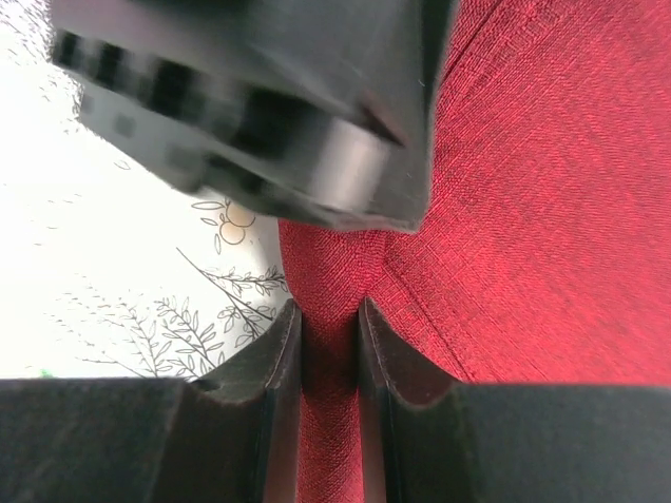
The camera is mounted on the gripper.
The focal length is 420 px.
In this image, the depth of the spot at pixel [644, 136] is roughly 159 millimeters.
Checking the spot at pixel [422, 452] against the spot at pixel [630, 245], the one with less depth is the spot at pixel [422, 452].
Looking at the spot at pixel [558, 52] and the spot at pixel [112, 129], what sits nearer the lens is the spot at pixel [112, 129].
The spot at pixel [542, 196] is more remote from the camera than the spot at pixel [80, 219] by 21 millimeters.
